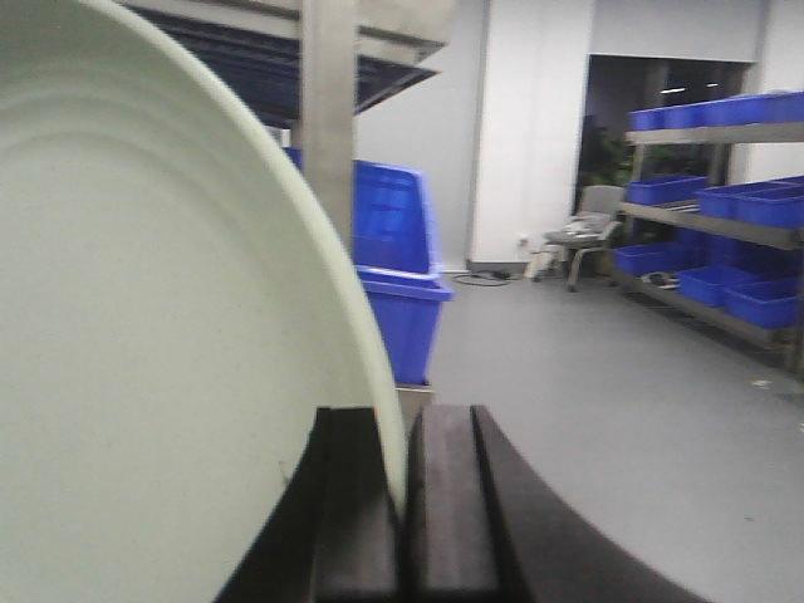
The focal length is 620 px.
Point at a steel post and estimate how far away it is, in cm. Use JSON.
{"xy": [329, 126], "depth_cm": 74.2}
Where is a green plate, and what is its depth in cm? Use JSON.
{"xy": [151, 352], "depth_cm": 14.7}
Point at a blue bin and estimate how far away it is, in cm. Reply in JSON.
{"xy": [396, 295], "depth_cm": 86.9}
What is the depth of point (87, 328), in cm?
15.4
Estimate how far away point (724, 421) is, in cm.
237.7
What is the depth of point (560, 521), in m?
0.075
